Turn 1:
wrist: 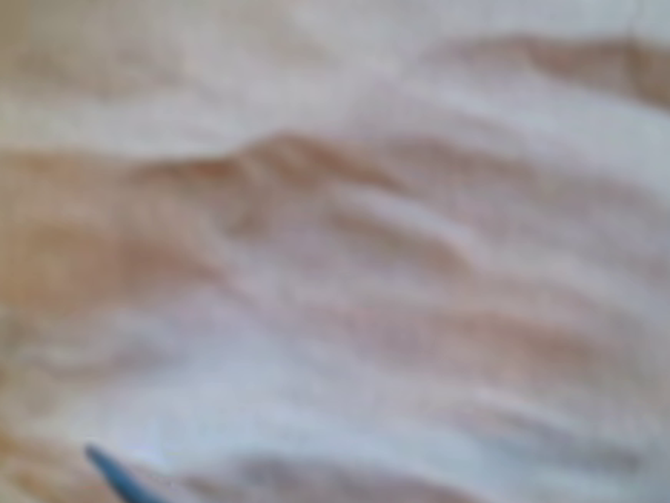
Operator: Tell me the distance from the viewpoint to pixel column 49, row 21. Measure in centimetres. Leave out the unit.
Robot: 22.5
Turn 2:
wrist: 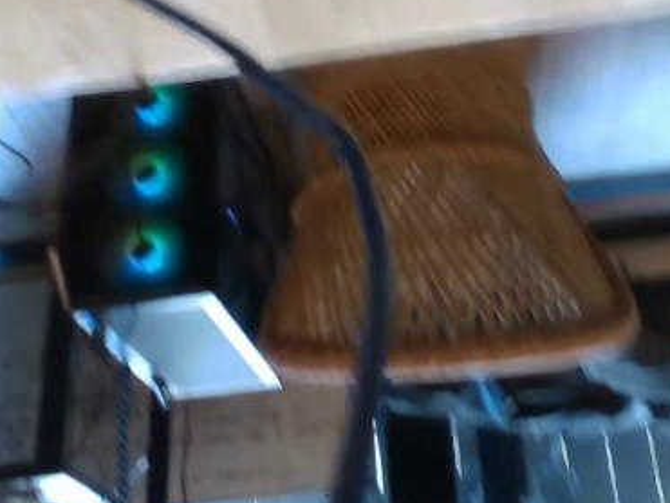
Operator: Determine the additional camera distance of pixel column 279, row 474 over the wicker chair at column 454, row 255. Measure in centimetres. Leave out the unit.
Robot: 92.2
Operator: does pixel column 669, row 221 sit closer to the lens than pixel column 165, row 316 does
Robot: no
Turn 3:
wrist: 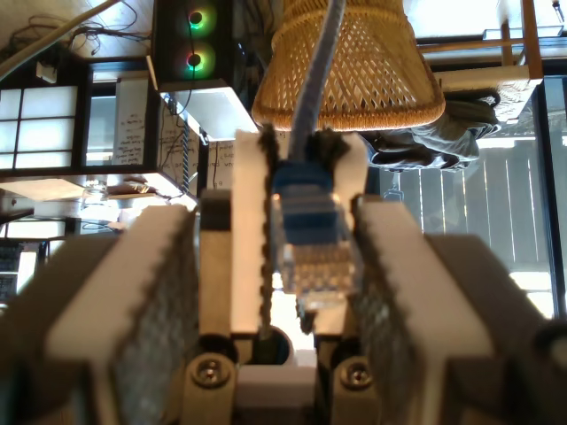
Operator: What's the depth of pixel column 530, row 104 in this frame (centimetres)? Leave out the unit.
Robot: 256.8
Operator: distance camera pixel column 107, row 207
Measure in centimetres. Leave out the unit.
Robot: 201.8
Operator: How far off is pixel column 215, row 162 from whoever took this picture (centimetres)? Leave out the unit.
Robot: 239.0
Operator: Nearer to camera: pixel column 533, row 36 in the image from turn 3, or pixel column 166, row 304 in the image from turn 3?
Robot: pixel column 166, row 304 in the image from turn 3
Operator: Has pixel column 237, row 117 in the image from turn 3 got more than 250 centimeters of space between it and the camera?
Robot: no
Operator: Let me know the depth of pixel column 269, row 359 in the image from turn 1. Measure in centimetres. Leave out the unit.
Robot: 29.3
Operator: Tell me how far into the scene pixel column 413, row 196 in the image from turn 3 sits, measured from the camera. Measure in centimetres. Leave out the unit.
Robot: 312.7
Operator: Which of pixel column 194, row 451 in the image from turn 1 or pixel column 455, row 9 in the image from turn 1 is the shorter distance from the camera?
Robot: pixel column 455, row 9 in the image from turn 1
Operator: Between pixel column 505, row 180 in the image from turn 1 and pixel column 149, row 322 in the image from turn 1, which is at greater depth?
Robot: pixel column 149, row 322 in the image from turn 1
